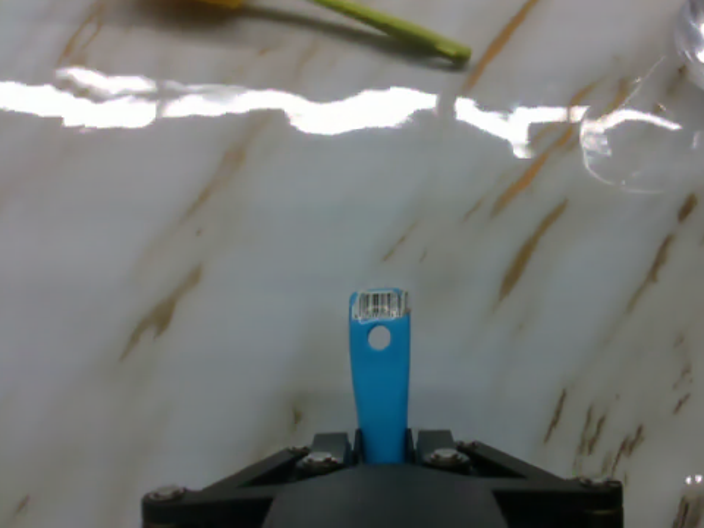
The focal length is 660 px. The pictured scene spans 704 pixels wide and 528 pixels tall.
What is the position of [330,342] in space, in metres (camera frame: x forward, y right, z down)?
(0.316, -0.010, 0.037)

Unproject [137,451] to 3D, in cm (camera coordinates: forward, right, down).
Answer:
(30.1, -9.4, 8.2)

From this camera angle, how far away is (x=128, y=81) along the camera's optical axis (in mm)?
353

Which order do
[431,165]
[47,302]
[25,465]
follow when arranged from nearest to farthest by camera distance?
[25,465]
[47,302]
[431,165]

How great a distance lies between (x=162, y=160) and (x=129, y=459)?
0.473 ft

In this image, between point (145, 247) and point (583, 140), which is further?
point (583, 140)

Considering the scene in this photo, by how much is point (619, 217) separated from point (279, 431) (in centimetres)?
20.3

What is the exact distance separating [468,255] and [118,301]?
0.170 m

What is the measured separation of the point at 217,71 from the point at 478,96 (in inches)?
5.54

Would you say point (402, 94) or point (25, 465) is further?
point (402, 94)

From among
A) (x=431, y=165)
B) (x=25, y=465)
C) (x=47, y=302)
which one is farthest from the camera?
(x=431, y=165)

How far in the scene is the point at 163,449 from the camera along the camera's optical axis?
30.1cm

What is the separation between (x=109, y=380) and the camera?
12.17 inches

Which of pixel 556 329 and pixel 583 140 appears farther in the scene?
pixel 583 140

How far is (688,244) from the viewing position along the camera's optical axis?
0.337 m

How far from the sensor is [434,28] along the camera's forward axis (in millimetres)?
370

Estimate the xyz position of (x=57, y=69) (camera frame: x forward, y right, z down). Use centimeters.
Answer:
(35.4, -15.2, -10.1)

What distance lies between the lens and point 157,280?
0.323 meters

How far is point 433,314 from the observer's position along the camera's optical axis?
0.322 meters

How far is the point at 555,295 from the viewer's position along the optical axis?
0.326 meters

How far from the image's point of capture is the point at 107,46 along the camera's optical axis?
0.359 meters

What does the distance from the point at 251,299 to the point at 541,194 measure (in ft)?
0.520

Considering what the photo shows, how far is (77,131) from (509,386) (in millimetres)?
249
